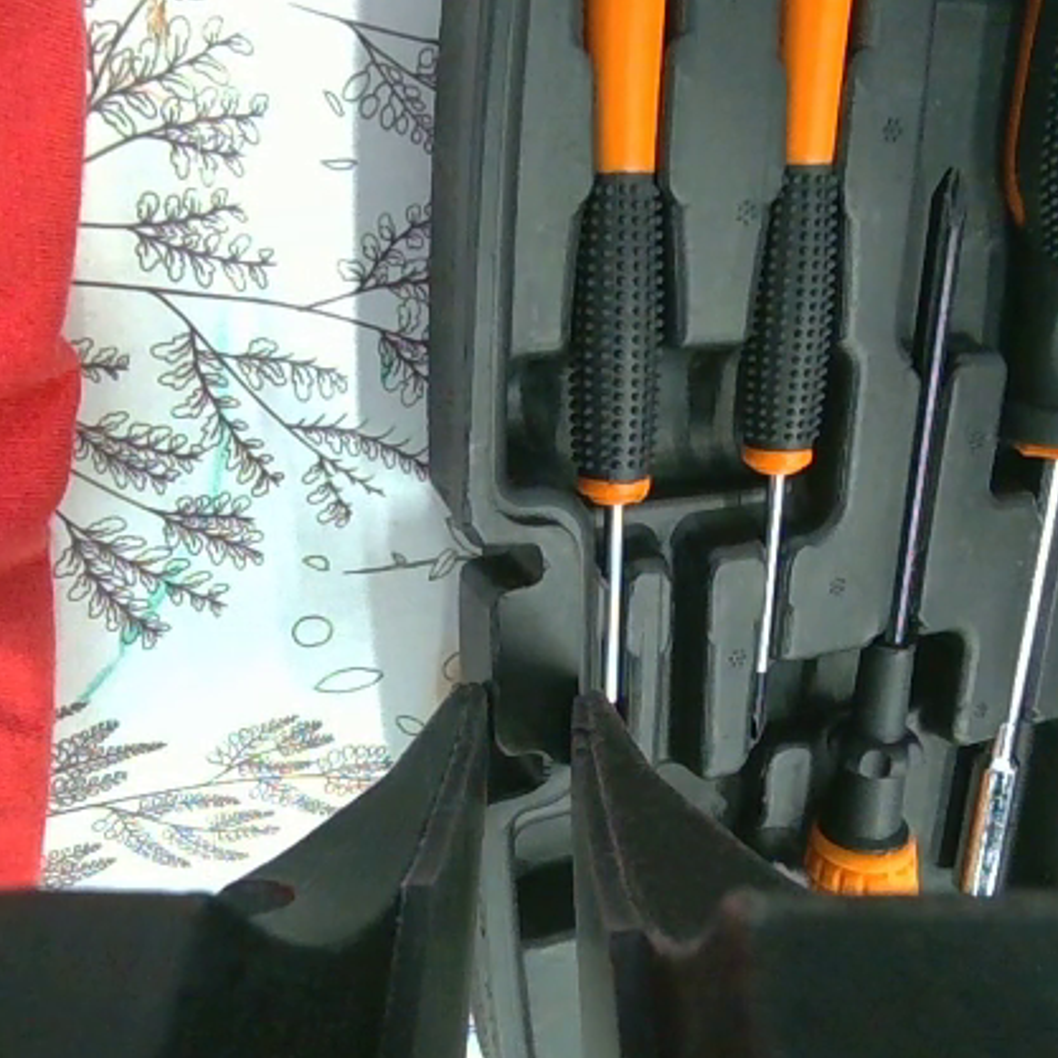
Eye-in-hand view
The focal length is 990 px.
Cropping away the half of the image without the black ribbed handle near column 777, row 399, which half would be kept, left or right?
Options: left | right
right
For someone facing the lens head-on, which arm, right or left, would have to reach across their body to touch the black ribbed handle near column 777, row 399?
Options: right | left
right
